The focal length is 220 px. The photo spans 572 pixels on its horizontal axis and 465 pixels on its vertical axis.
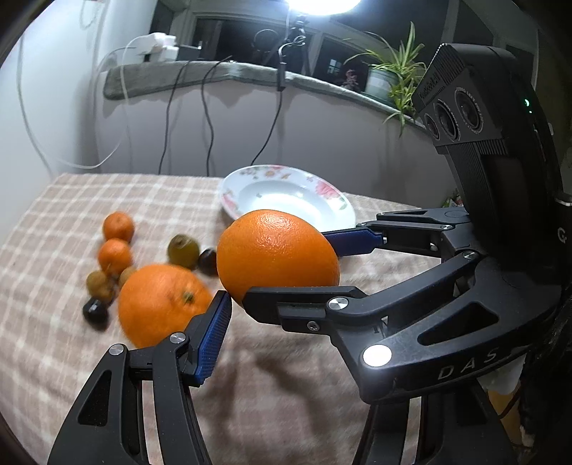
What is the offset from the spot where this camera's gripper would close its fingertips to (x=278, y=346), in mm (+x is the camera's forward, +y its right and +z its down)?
(32, -2, 53)

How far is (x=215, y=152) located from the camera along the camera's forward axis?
1.580 ft

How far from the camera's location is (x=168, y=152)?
0.456 metres

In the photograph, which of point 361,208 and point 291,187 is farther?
point 361,208

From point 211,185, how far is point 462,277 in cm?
32.9

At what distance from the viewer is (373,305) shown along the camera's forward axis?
6.3 cm

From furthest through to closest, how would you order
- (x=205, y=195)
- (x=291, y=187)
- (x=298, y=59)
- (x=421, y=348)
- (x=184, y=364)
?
(x=298, y=59), (x=291, y=187), (x=205, y=195), (x=184, y=364), (x=421, y=348)

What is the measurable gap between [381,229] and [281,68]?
0.415 m

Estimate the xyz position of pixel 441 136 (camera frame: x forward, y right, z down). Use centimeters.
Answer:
(8.6, 8.7, -5.6)

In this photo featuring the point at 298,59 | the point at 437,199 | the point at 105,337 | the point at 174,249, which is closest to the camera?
the point at 105,337

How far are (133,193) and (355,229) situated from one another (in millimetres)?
296

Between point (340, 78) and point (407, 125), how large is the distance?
2.398 feet

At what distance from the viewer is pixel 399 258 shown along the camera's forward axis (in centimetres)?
29.1

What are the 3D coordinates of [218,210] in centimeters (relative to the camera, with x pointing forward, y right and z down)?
(28.0, -8.2, -3.6)

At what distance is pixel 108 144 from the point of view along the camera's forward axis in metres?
0.389

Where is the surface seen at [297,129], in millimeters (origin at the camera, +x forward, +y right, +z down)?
(475, 38, -256)

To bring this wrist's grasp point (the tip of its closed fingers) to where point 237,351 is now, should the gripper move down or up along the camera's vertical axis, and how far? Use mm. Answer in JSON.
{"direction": "down", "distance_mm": 53}

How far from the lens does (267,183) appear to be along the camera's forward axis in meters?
0.326

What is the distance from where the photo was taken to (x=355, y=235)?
141mm

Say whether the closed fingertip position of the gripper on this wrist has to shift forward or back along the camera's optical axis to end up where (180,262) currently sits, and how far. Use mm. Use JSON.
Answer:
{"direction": "forward", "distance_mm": 60}

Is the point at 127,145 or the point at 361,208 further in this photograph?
the point at 127,145

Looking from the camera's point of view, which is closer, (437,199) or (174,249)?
(174,249)

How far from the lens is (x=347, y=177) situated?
0.585m

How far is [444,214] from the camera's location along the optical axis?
0.375 feet

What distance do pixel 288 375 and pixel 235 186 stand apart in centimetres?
23.4

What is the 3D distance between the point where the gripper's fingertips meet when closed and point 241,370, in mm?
71

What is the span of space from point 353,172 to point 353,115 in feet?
0.544
